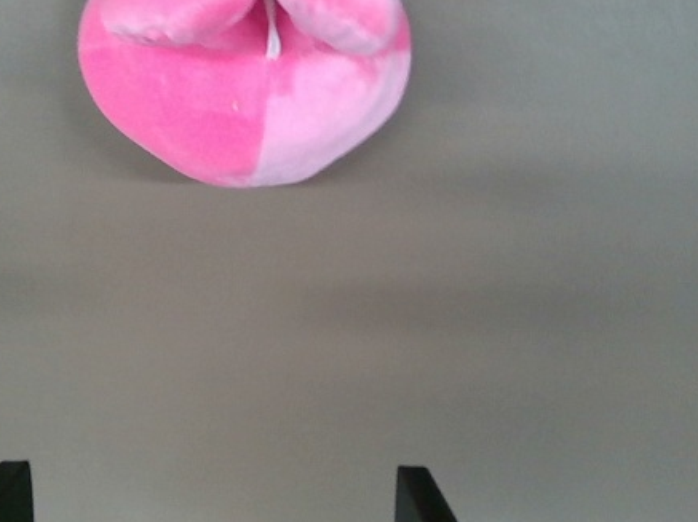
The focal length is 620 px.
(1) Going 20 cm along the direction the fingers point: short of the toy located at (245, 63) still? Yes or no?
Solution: no
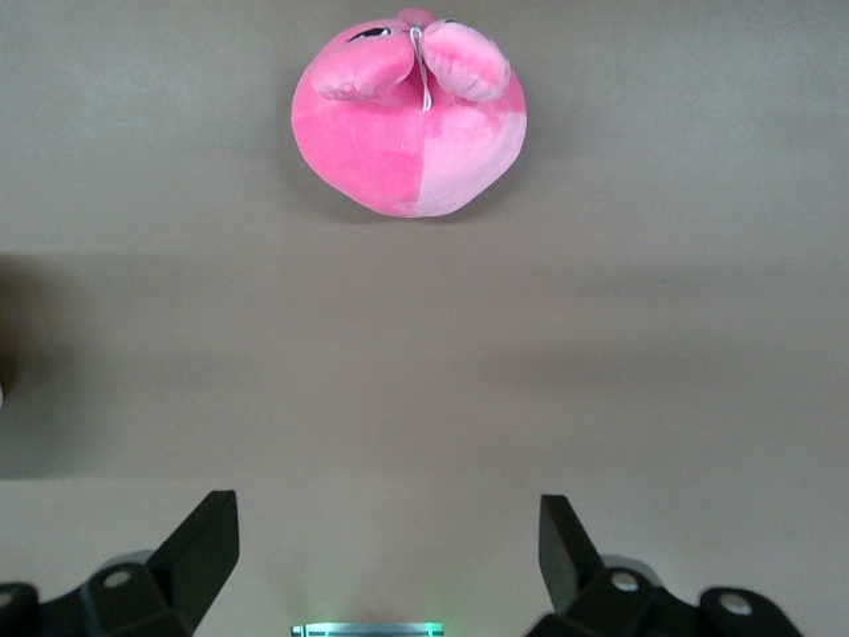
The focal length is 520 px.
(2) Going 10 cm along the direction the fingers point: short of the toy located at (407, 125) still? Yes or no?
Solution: yes
